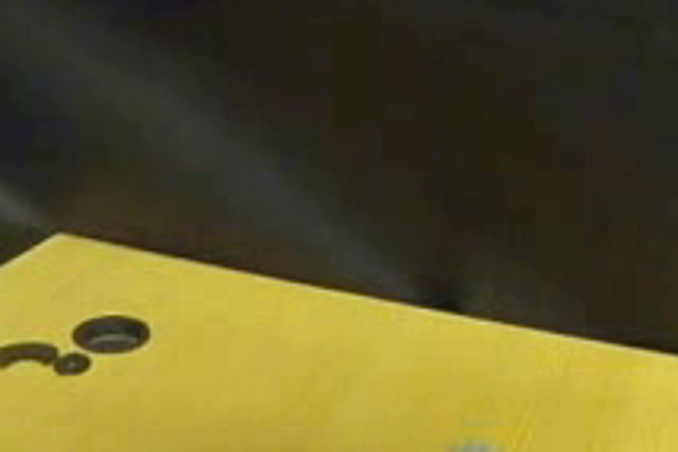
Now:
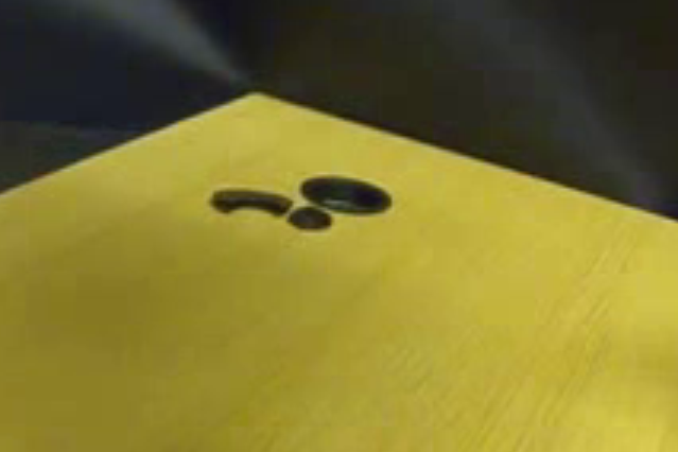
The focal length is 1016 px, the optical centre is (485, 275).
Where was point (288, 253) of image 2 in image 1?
[64, 394]
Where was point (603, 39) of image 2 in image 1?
[308, 159]
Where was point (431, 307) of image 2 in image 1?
[152, 430]
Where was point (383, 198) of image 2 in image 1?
[144, 333]
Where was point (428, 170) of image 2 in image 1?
[199, 294]
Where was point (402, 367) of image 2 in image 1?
out of view
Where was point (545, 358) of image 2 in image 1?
out of view
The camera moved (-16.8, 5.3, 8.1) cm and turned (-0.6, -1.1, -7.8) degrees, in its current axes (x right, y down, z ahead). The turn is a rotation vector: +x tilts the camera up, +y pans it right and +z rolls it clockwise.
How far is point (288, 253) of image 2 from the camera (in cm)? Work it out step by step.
Match in image 1: (64, 394)
Lens distortion: too large to triangulate
Depth by eye: about 50.6 cm
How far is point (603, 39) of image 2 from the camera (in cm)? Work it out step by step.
Match in image 1: (308, 159)
Lens distortion: too large to triangulate
Depth by eye: about 61.3 cm
